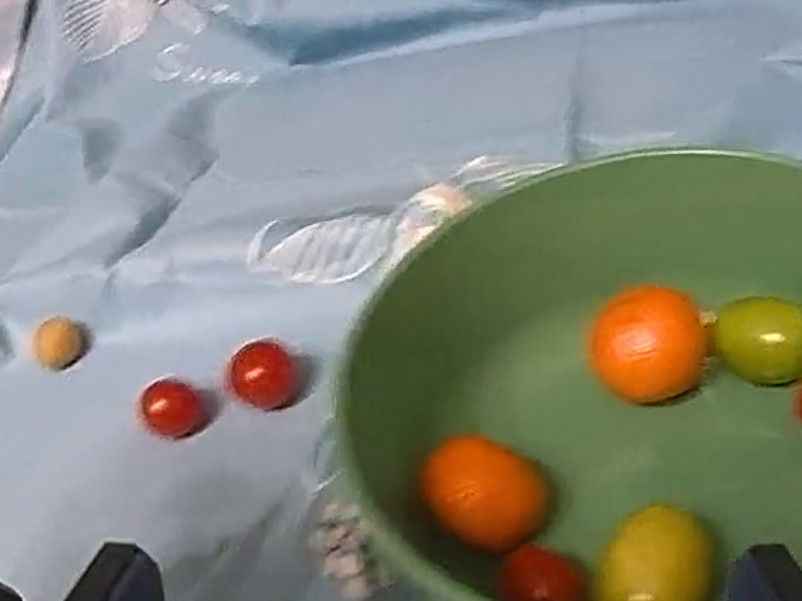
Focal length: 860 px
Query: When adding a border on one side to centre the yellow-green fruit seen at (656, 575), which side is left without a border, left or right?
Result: left
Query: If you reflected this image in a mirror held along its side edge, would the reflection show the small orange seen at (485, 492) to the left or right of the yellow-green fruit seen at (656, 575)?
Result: right
